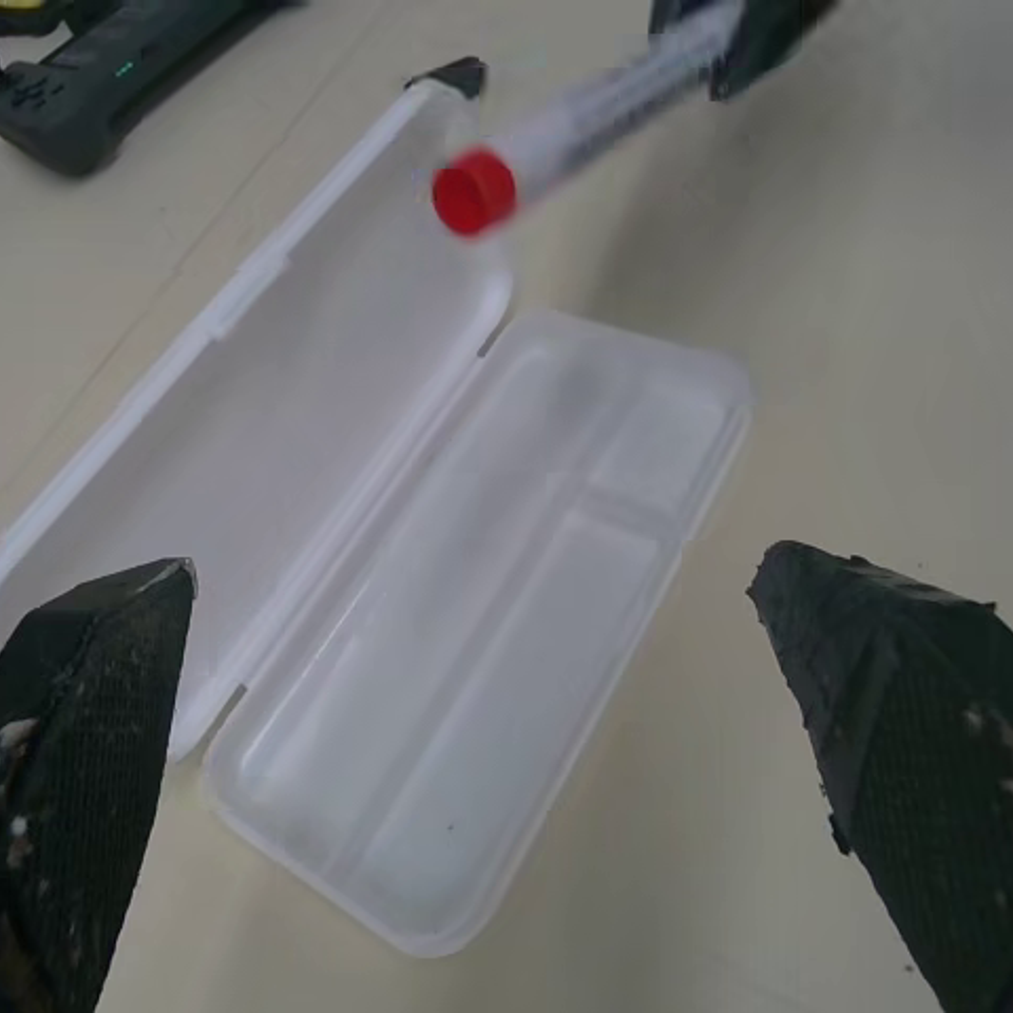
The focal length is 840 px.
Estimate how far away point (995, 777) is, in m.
0.063
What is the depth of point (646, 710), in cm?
21.9
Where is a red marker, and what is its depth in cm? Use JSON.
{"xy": [499, 178], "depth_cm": 17.8}
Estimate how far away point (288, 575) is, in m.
0.244
